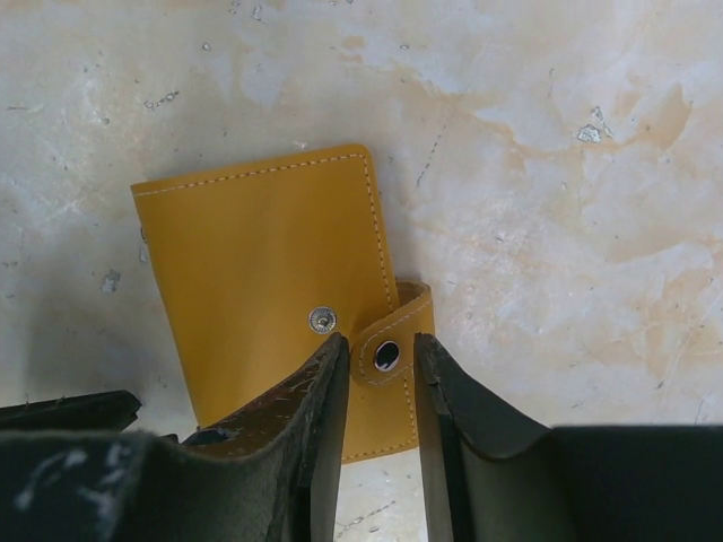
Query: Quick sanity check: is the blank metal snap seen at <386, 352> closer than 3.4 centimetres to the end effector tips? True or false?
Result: true
